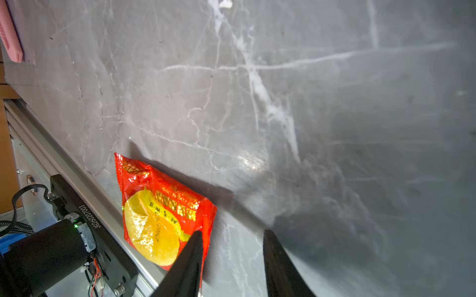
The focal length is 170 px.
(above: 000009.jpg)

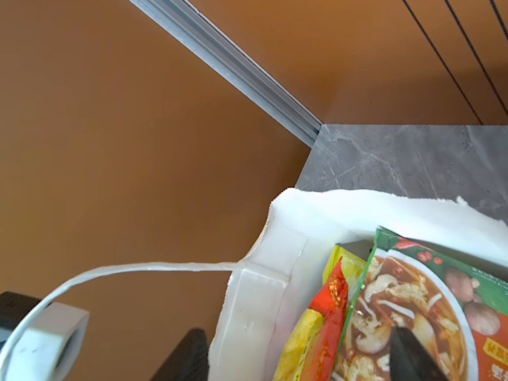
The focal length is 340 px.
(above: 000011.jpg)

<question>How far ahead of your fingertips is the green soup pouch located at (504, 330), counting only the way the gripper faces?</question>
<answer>About 62 millimetres.</answer>
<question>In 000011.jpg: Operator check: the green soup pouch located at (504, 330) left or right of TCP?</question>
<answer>Right, I think.</answer>
